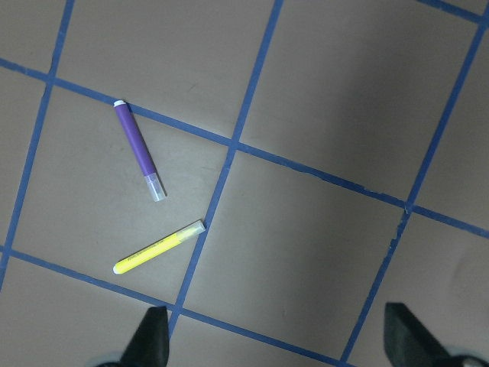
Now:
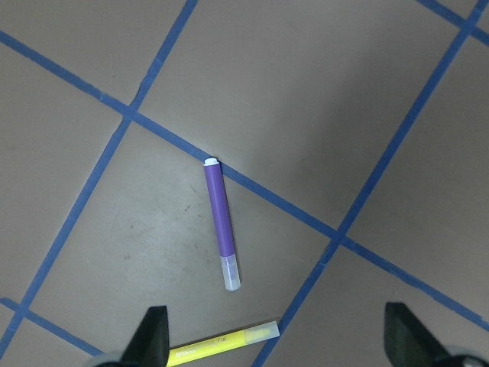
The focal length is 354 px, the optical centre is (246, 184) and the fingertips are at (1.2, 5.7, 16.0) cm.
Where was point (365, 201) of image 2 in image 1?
[248, 111]
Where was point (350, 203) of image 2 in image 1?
[236, 115]
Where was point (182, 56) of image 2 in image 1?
[78, 26]
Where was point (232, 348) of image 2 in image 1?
[171, 247]
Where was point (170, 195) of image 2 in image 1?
[96, 137]
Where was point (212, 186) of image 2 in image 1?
[123, 122]
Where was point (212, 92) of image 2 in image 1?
[108, 49]
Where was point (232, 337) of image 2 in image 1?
[168, 240]
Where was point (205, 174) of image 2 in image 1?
[117, 114]
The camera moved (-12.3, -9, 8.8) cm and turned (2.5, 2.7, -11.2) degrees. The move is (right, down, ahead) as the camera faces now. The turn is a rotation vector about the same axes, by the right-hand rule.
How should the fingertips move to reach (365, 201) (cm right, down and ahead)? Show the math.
In image 1: (248, 111)
Lens distortion: small
Without the rotation = (248, 111) rotated by (-2.5, -2.7, 11.2) degrees = (244, 127)
Disparity in x = 244 - 365 = -121 px
Pixels from centre = 244 - 246 = -2 px
Depth = (focal length * move right - pixels from centre * move ahead) / disparity = (354 * (-12.3) - (-2) * 8.8) / (-121) = (-4354.2 - (-17.6)) / (-121) = -4336.6 / (-121) = 35.8 cm
Right of the camera = (x - centre x) * depth / focal length = (365 - 246) * 35.8 / 354 = 12.0 cm
Down from the camera = (y - centre y) * depth / focal length = (201 - 184) * 35.8 / 354 = 1.7 cm
Offset = (right, down, depth) - fingertips = (12.0, 1.7, 35.8) - (1.2, 5.7, 16.0) = (10.8, -4.0, 19.8) cm
If I closed now, would that point be between the fingertips? no
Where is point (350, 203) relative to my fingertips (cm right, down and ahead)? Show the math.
In image 1: (236, 115)
Lens distortion: small
Without the rotation = (236, 115) rotated by (-2.5, -2.7, 11.2) degrees = (232, 128)
Disparity in x = 232 - 350 = -118 px
Pixels from centre = 232 - 246 = -14 px
Depth = (focal length * move right - pixels from centre * move ahead) / disparity = (354 * (-12.3) - (-14) * 8.8) / (-118) = (-4354.2 - (-123.2)) / (-118) = -4231 / (-118) = 35.9 cm
Right of the camera = (x - centre x) * depth / focal length = (350 - 246) * 35.9 / 354 = 10.5 cm
Down from the camera = (y - centre y) * depth / focal length = (203 - 184) * 35.9 / 354 = 1.9 cm
Offset = (right, down, depth) - fingertips = (10.5, 1.9, 35.9) - (1.2, 5.7, 16.0) = (9.3, -3.8, 19.9) cm
If I closed now, would that point be between the fingertips? no
